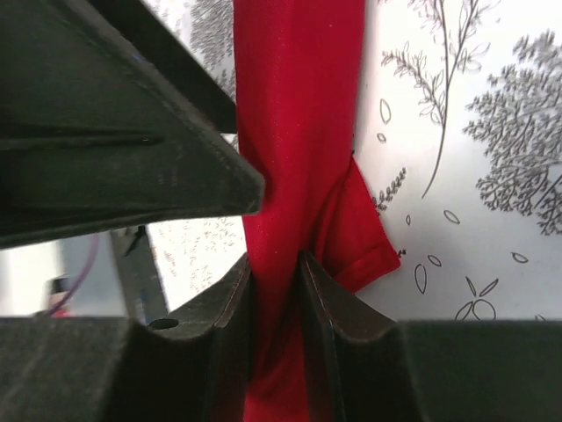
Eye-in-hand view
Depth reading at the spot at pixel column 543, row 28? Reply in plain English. Measured from the camera, the spot at pixel column 543, row 28 is 8.7 centimetres away.
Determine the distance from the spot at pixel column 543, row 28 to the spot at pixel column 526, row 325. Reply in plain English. The 3D distance between the spot at pixel column 543, row 28 and the spot at pixel column 526, row 325 comes to 9.0 centimetres.
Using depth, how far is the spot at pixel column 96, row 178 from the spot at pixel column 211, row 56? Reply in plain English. The distance separating the spot at pixel column 96, row 178 and the spot at pixel column 211, row 56 is roughly 14.9 centimetres.
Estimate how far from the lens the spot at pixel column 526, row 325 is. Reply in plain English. The camera is separated from the spot at pixel column 526, row 325 by 3.4 centimetres.
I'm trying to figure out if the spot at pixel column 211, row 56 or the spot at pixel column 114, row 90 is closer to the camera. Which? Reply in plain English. Of the spot at pixel column 211, row 56 and the spot at pixel column 114, row 90, the one in front from the camera's view is the spot at pixel column 114, row 90.
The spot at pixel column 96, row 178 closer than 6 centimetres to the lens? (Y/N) N
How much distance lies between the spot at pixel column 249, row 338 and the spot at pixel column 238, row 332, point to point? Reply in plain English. Going straight from the spot at pixel column 249, row 338 to the spot at pixel column 238, row 332 covers 3.1 centimetres.
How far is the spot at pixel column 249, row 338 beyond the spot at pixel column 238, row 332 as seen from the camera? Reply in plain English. The spot at pixel column 249, row 338 is more remote from the camera than the spot at pixel column 238, row 332 by 2.9 centimetres.
